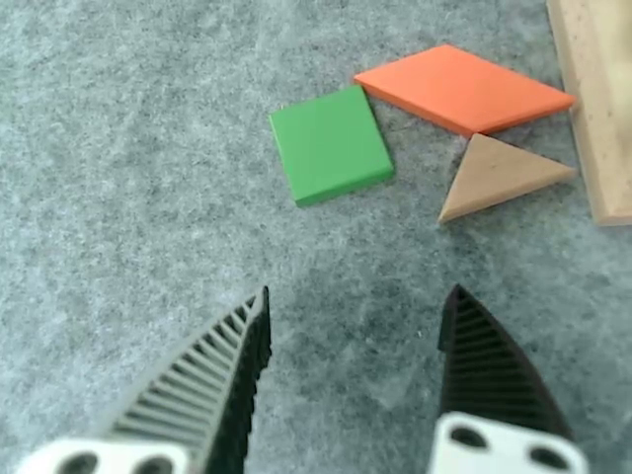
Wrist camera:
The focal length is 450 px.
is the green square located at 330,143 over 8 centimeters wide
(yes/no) no
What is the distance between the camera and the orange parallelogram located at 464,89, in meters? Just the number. 0.15
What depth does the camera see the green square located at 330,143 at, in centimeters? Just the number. 14
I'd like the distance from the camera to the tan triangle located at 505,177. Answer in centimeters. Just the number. 14
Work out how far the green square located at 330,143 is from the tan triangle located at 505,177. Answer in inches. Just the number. 2
